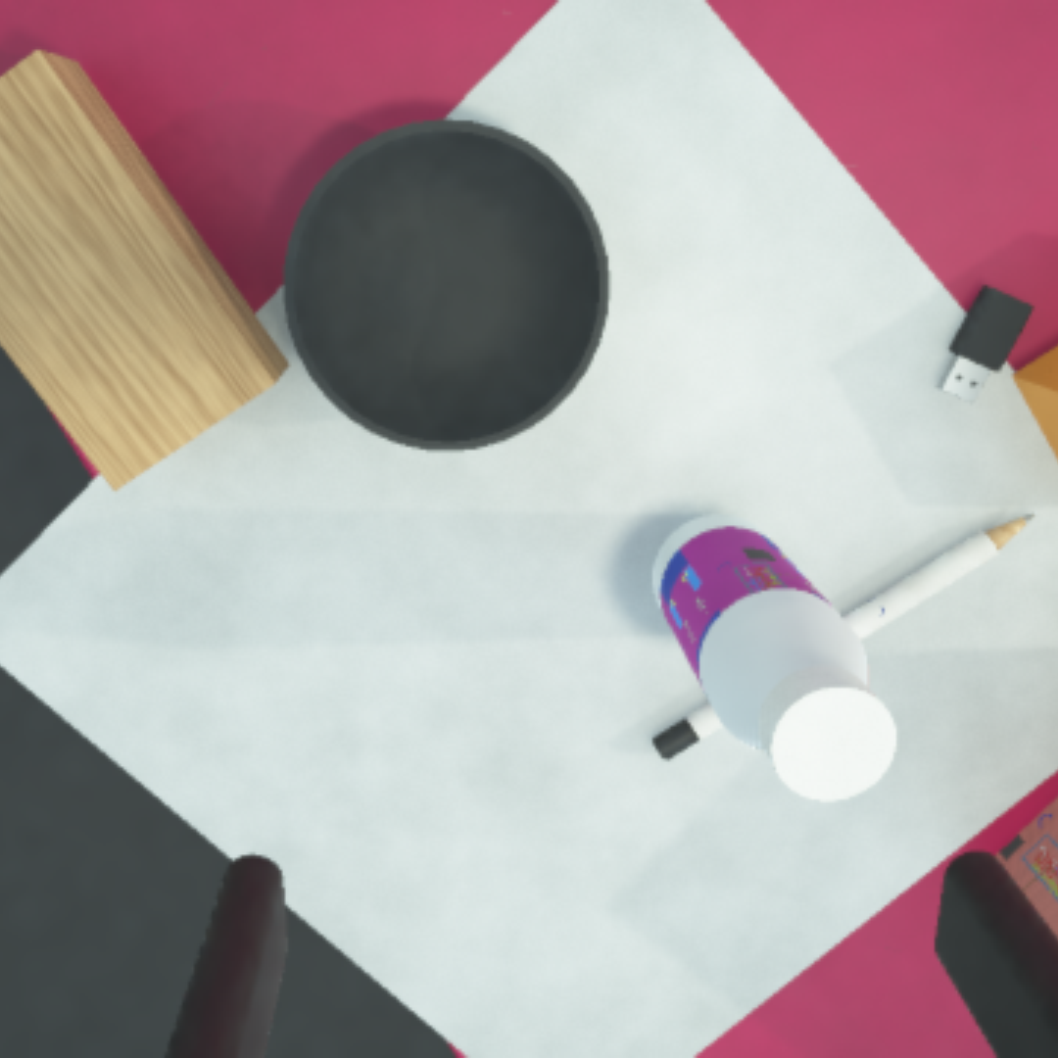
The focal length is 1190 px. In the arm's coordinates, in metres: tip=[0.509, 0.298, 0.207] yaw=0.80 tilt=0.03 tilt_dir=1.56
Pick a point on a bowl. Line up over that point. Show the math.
Bowl: at (445, 286)
Spot straight below the gripper: (498, 432)
Error right in the image ≈ -0.018 m
Error up in the image ≈ 0.047 m
Image right, in the arm's axes = (cos(yaw), sin(yaw)) = (cos(0.80), sin(0.80)) = (0.697, 0.717)
Image up, in the arm's axes = (-sin(yaw), cos(yaw)) = (-0.717, 0.697)
Move = error right × image right + error up × image up = -0.018 × (0.697, 0.717) + 0.047 × (-0.717, 0.697) = (-0.046, 0.020) m
Target = tip + move = (0.509, 0.298) + (-0.046, 0.020) = (0.463, 0.318) m
Length of the move = √((-0.046)² + 0.020²) = 0.050 m
Lined up before the move (within 0.02 m)? 0.050 ≥ 0.02, so no
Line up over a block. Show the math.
Block: at (83, 265)
Spot straight below the gripper: (498, 432)
Error right in the image ≈ -0.119 m
Error up in the image ≈ 0.055 m
Image right, in the arm's axes = (cos(yaw), sin(yaw)) = (cos(0.80), sin(0.80)) = (0.697, 0.717)
Image up, in the arm's axes = (-sin(yaw), cos(yaw)) = (-0.717, 0.697)
Move = error right × image right + error up × image up = -0.119 × (0.697, 0.717) + 0.055 × (-0.717, 0.697) = (-0.122, -0.047) m
Target = tip + move = (0.509, 0.298) + (-0.122, -0.047) = (0.387, 0.251) m
Length of the move = √((-0.122)² + (-0.047)²) = 0.131 m
Lined up before the move (within 0.02 m)? 0.131 ≥ 0.02, so no
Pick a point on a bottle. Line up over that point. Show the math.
Bottle: at (774, 656)
Spot straight below the gripper: (498, 432)
Error right in the image ≈ 0.065 m
Error up in the image ≈ -0.037 m
Image right, in the arm's axes = (cos(yaw), sin(yaw)) = (cos(0.80), sin(0.80)) = (0.697, 0.717)
Image up, in the arm's axes = (-sin(yaw), cos(yaw)) = (-0.717, 0.697)
Move = error right × image right + error up × image up = 0.065 × (0.697, 0.717) + (-0.037) × (-0.717, 0.697) = (0.072, 0.021) m
Target = tip + move = (0.509, 0.298) + (0.072, 0.021) = (0.581, 0.319) m
Length of the move = √(0.072² + 0.021²) = 0.075 m
Lined up before the move (within 0.02 m)? 0.075 ≥ 0.02, so no
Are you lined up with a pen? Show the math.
Pen: at (868, 618)
Spot straight below the gripper: (498, 432)
Error right in the image ≈ 0.126 m
Error up in the image ≈ -0.063 m
Image right, in the arm's axes = (cos(yaw), sin(yaw)) = (cos(0.80), sin(0.80)) = (0.697, 0.717)
Image up, in the arm's axes = (-sin(yaw), cos(yaw)) = (-0.717, 0.697)
Move = error right × image right + error up × image up = 0.126 × (0.697, 0.717) + (-0.063) × (-0.717, 0.697) = (0.133, 0.046) m
Target = tip + move = (0.509, 0.298) + (0.133, 0.046) = (0.642, 0.344) m
Length of the move = √(0.133² + 0.046²) = 0.141 m
Lined up (within 0.02 m)? 0.141 ≥ 0.02, so no
